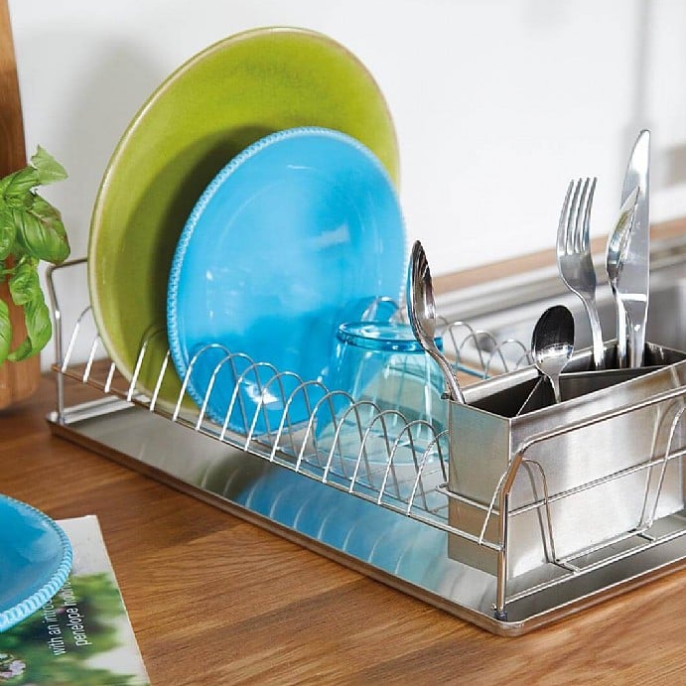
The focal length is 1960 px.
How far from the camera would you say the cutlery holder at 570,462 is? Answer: 1.03 metres
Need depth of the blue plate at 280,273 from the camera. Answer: 1.27 metres
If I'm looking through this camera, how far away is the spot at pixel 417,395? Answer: 1.19 metres
